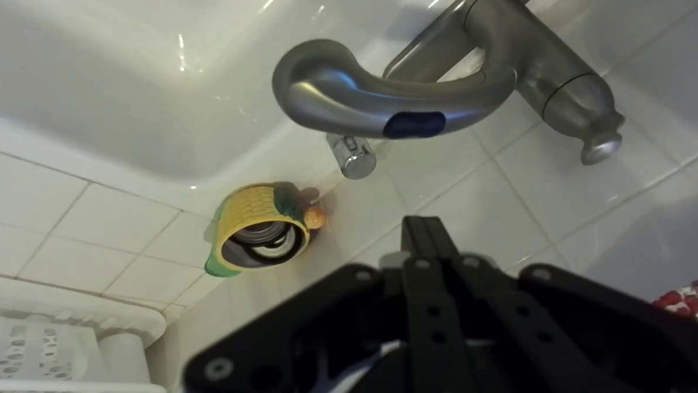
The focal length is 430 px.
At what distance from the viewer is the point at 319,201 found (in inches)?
23.42

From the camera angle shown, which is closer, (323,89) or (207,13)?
(323,89)

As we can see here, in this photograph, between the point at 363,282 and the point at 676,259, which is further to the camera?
the point at 676,259

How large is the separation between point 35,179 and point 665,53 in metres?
0.62

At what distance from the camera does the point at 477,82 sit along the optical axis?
0.28m

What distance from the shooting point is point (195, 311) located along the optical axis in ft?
2.34

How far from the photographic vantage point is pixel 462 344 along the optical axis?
0.09 meters

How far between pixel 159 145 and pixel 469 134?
1.201 feet

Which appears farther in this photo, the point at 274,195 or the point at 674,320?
the point at 274,195

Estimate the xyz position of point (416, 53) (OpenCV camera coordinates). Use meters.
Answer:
(0.071, -0.151, 0.452)

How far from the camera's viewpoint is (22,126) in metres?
0.41

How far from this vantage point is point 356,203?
1.803 feet

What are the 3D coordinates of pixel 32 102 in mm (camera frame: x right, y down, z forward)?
(-319, -95, 431)

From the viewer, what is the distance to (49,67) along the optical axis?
47.3 cm

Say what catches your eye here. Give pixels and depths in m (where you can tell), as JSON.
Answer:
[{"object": "chrome cap", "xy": [358, 161], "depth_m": 0.468}, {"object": "yellow ceramic holder", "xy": [253, 214], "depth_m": 0.496}, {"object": "spout", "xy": [358, 103], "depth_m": 0.235}, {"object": "lever", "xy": [601, 148]}]

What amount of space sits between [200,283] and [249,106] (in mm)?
311

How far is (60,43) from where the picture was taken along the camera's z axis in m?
0.50

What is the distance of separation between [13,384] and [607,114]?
696 mm
